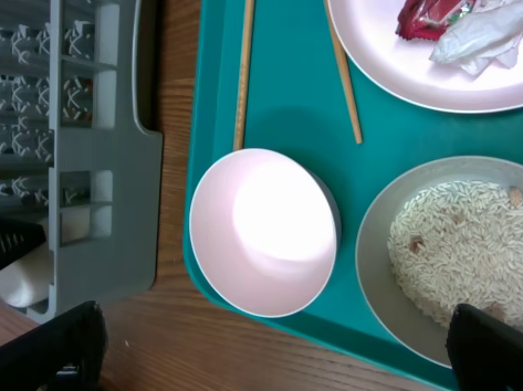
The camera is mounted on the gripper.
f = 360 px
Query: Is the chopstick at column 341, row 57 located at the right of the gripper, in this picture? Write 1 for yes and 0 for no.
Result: 1
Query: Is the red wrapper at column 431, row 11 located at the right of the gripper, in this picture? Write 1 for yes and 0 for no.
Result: 1
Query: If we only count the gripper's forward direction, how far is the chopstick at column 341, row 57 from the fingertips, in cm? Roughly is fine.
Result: 20 centimetres along the approach axis.
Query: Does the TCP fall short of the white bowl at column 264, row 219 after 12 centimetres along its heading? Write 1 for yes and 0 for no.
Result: 1
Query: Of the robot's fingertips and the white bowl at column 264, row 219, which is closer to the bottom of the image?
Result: The robot's fingertips are nearer the bottom of the image than the white bowl at column 264, row 219.
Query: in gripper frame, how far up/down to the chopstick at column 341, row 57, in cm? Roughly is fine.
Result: In the gripper's frame, the vertical correction needed to align with the chopstick at column 341, row 57 is 5 centimetres up.
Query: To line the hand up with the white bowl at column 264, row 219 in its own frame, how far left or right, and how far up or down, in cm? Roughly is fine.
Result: Move the gripper 1 centimetre to the left and 7 centimetres down.
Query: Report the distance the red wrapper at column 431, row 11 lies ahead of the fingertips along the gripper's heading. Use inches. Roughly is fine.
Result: Around 7 inches to go.
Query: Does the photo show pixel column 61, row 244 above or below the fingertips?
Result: Pixel column 61, row 244 appears above the fingertips in the photo.
